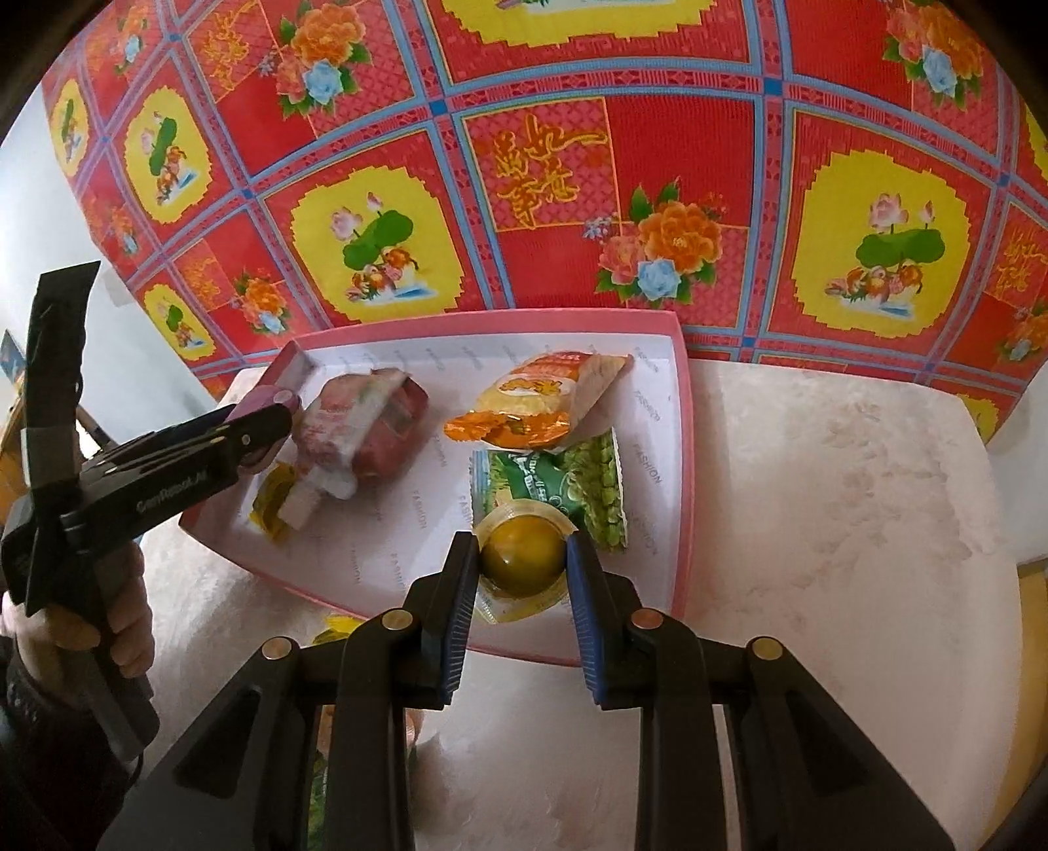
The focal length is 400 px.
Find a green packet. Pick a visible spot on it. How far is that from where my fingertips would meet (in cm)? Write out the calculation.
Where the fingertips would meet: pixel (528, 549), depth ≈ 12.9 cm
Green packet: pixel (580, 476), depth ≈ 14.5 cm
Ahead = object depth - fingertip depth = 14.5 - 12.9 = 1.6 cm
Right of the fingertips ≈ 1.9 cm
Down from the fingertips ≈ -2.3 cm
Distance = sqrt(ahead^2 + right^2 + down^2) = sqrt(1.6^2 + 1.9^2 + (-2.3)^2) = 3.4 cm
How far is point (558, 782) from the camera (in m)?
0.107
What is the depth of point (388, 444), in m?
0.195
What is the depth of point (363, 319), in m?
0.260
